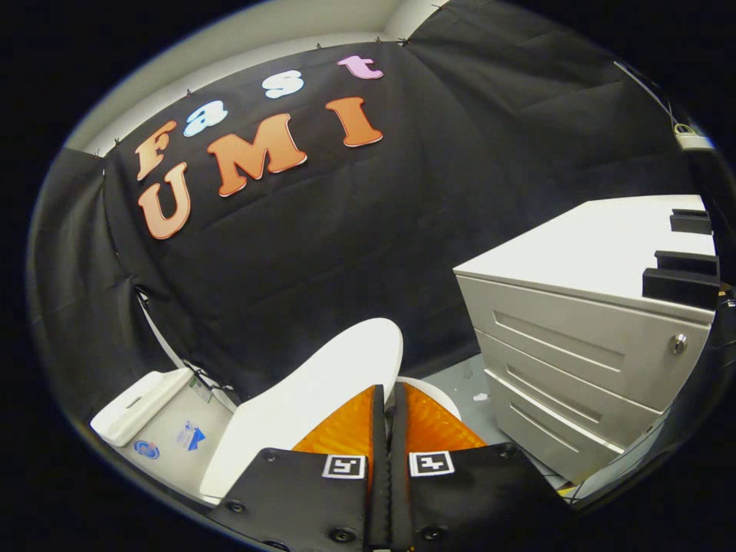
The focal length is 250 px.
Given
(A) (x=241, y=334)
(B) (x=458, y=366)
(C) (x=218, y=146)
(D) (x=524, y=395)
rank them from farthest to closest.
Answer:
(B) (x=458, y=366)
(A) (x=241, y=334)
(C) (x=218, y=146)
(D) (x=524, y=395)

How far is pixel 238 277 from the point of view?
961 millimetres

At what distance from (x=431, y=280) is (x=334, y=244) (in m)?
0.45

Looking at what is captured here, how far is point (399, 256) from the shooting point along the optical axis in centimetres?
101.0

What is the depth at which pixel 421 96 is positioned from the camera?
843 millimetres

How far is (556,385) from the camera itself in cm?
23.6

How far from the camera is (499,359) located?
40.0cm

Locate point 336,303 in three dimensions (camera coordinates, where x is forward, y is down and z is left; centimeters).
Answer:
(104.0, 13.6, 13.3)

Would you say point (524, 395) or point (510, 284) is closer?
point (510, 284)

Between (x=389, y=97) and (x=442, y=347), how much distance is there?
4.750 feet

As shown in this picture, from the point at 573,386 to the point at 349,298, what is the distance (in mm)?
907

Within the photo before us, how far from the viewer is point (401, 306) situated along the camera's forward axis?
3.533 feet

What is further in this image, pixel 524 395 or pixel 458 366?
pixel 458 366

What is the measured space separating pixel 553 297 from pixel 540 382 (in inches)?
7.65

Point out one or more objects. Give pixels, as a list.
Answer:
- toilet lid [320,391]

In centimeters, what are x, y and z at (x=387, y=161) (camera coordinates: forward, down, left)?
(90.2, -53.5, -7.0)

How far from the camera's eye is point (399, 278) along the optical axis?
1038mm

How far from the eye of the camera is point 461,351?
1.21 metres
